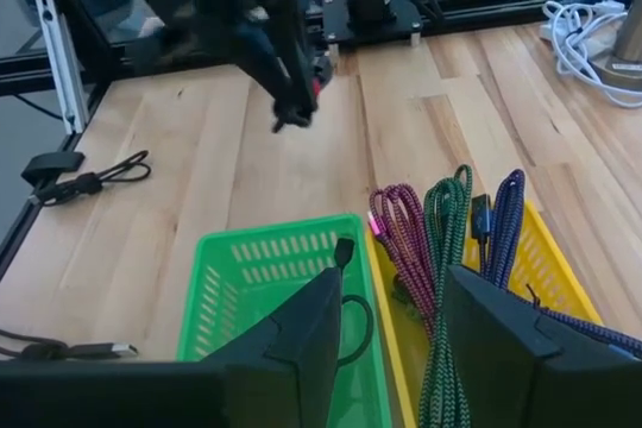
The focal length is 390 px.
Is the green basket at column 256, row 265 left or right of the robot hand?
Left.
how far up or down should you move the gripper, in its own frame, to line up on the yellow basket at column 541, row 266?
5.8 centimetres down.
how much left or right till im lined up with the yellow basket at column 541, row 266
10.3 centimetres to the right.
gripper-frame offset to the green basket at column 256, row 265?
8.7 centimetres to the left; 7.7 centimetres down; 15.7 centimetres forward.
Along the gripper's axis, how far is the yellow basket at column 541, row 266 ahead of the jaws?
11.8 centimetres.
